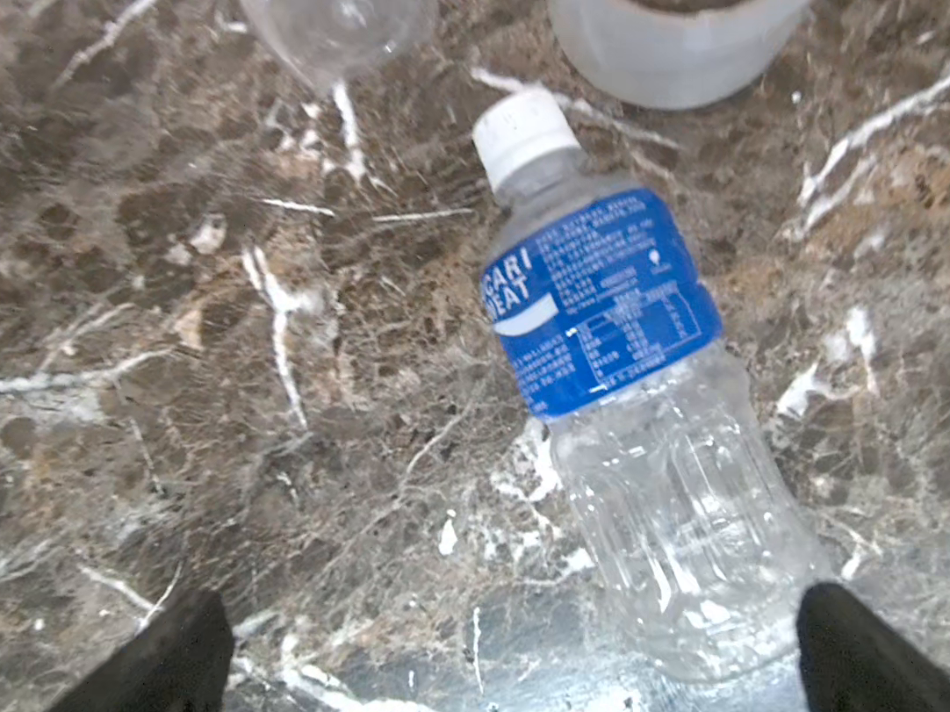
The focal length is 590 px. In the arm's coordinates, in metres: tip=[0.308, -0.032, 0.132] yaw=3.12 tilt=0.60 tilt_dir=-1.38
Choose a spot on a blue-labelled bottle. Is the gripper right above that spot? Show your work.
Blue-labelled bottle: pixel (610, 327)
Going straight down, the gripper lands at: (554, 472)
Gap right in the picture ~ 0.019 m
Gap up in the picture ~ 0.046 m
Picture right, in the arm's axes = (cos(yaw), sin(yaw)) = (cos(3.12), sin(3.12)) = (-1.000, 0.022)
Picture up, in the arm's axes = (-sin(yaw), cos(yaw)) = (-0.022, -1.000)
Move = gap right * picture right + gap up * picture up = 0.019 * (-1.000, 0.022) + 0.046 * (-0.022, -1.000) = (-0.020, -0.046) m
Target = tip + move = (0.308, -0.032) + (-0.020, -0.046) = (0.288, -0.078) m
Distance to move = sqrt((-0.020)**2 + (-0.046)**2) = 0.050 m
Lined up (within 0.02 m)? 0.050 >= 0.02, so no
